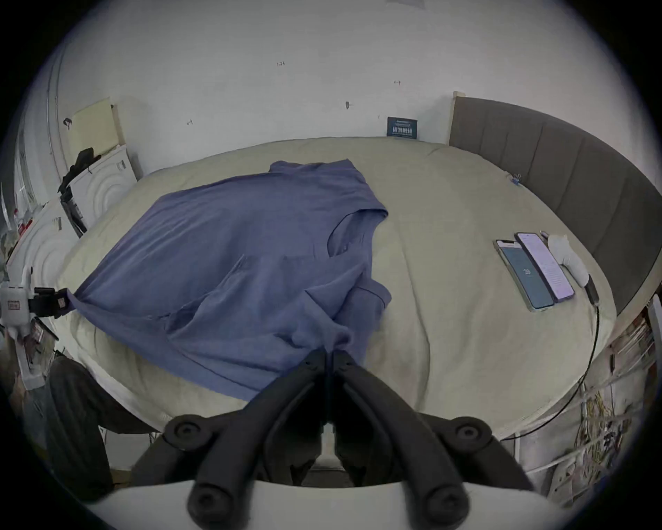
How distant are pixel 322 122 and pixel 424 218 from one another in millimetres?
933

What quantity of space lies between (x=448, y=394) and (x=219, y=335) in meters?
0.215

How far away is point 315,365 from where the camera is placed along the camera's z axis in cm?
8.7

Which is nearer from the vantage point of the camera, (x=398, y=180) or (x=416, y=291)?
(x=416, y=291)

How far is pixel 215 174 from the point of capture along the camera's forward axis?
0.550 metres

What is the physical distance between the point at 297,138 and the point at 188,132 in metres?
0.742

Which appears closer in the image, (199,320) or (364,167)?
(199,320)

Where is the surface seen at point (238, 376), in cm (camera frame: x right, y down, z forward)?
(-7.6, 9.1, 13.4)

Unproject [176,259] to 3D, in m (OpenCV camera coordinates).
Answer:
(-0.227, -0.008, 0.233)

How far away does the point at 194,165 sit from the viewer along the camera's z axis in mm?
766

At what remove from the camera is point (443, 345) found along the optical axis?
16.3cm

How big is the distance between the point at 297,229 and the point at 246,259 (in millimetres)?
89

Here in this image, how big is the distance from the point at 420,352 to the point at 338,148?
72.1 cm

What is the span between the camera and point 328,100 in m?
0.807

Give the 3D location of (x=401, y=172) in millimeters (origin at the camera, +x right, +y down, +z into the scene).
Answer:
(179, -234, 446)

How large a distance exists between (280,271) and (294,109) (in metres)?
1.056

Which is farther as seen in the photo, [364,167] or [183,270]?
[364,167]

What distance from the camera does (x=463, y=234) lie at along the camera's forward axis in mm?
274

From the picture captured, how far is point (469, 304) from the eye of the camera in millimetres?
191

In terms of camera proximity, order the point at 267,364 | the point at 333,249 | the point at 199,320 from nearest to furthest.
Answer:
the point at 267,364 < the point at 199,320 < the point at 333,249

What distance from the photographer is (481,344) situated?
0.157 metres

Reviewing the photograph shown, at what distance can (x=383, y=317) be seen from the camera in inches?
7.48

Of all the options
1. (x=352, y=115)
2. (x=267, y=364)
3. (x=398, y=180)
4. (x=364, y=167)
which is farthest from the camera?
(x=352, y=115)
